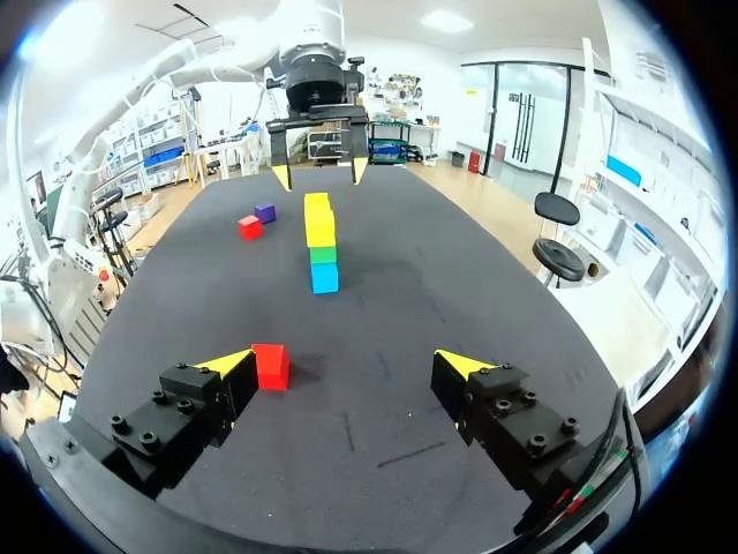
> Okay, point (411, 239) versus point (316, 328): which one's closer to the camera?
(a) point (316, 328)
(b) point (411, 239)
a
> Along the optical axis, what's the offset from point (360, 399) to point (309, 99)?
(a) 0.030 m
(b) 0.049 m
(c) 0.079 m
b
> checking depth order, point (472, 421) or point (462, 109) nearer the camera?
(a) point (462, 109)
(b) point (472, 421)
b
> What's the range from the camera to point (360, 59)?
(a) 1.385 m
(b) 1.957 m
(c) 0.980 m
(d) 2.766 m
b
